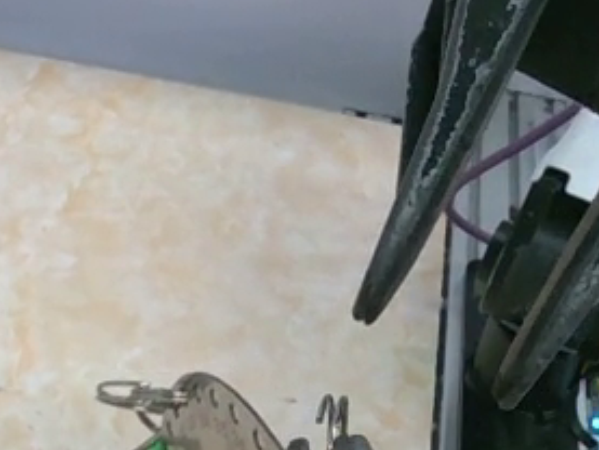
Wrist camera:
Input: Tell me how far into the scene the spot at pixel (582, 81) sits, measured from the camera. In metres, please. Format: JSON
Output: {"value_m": 0.202}
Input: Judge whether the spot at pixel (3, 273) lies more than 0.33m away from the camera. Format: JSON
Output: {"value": true}
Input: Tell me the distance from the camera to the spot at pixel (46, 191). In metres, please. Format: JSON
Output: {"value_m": 0.645}
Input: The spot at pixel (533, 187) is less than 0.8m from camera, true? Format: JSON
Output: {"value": true}
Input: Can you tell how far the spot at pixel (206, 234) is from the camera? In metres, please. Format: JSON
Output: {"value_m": 0.632}
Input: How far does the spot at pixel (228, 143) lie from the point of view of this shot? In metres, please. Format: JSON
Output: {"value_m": 0.704}
